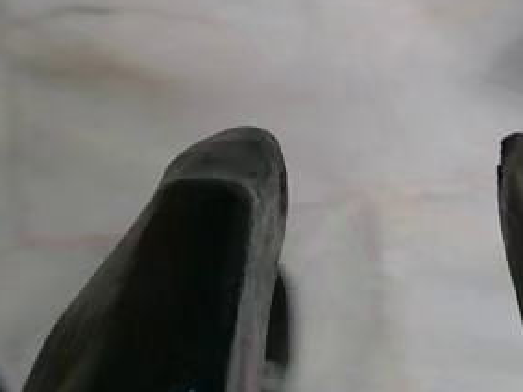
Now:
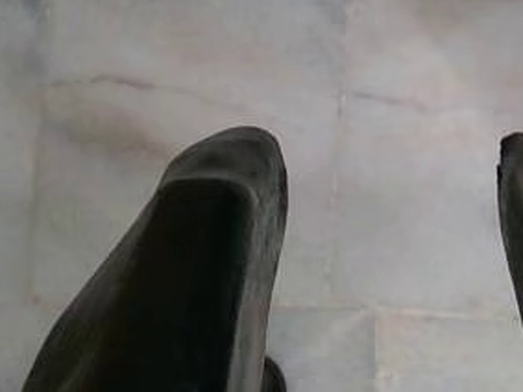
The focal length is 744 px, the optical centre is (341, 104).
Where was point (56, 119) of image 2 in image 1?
[21, 58]
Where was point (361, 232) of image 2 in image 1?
[345, 121]
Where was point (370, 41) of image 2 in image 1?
out of view
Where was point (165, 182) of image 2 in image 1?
on the gripper
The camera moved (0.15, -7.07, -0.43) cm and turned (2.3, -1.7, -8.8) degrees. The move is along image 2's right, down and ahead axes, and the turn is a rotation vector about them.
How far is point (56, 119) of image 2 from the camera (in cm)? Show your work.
In image 1: (21, 58)
Lens distortion: small
Without the rotation = (21, 58) rotated by (-2.3, 1.7, 8.8) degrees = (56, 42)
Parallax in y = 42 − 119 = -77 px
Pixels from centre = 42 − 104 = -62 px
Depth = (focal length × move down − pixels from centre × move ahead) / parallax = (744 × (-7.07) − (-62) × (-0.43)) / (-77) = (-5260.08 − 26.66) / (-77) = -5286.74 / (-77) = 68.7 cm
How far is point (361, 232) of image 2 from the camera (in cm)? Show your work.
In image 1: (345, 121)
Lens distortion: small
Without the rotation = (345, 121) rotated by (-2.3, 1.7, 8.8) degrees = (362, 153)
Parallax in y = 153 − 232 = -79 px
Pixels from centre = 153 − 104 = 49 px
Depth = (focal length × move down − pixels from centre × move ahead) / parallax = (744 × (-7.07) − 49 × (-0.43)) / (-79) = (-5260.08 − (-21.07)) / (-79) = -5239.01 / (-79) = 66.3 cm
